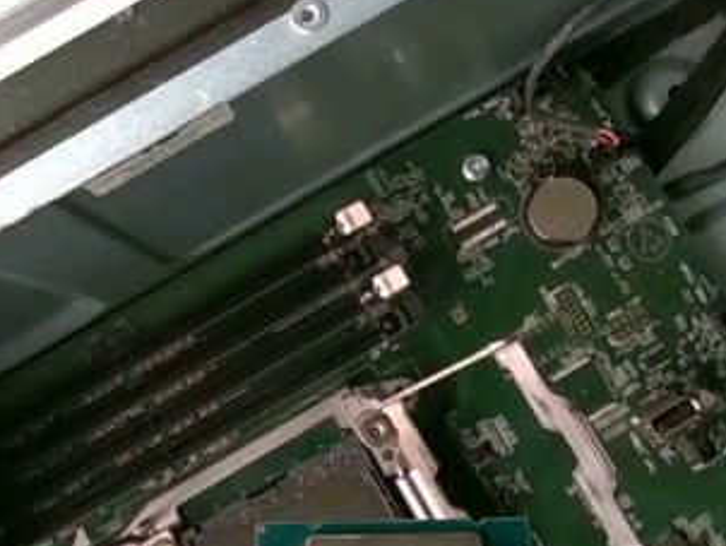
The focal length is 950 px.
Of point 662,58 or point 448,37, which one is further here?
point 662,58

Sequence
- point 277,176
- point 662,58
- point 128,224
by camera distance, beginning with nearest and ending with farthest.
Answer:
point 128,224, point 277,176, point 662,58

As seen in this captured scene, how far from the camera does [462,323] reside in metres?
0.279

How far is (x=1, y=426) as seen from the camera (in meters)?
0.276

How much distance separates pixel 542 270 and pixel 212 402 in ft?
0.340

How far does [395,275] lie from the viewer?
26.3cm

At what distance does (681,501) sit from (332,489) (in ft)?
0.329

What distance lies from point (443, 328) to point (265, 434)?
6.0cm

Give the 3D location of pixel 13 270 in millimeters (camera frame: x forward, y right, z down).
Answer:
(200, -74, -1)

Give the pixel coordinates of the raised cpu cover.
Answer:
[556, 441]

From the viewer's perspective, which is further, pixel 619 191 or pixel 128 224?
pixel 619 191

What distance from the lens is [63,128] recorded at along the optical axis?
0.133m

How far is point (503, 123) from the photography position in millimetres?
285

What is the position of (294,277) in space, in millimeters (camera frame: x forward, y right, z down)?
(278, -20, 1)

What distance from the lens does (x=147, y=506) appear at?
0.273 m

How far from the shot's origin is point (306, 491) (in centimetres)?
27.2

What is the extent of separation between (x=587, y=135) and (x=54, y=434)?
0.589 ft

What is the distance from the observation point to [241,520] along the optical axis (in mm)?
270
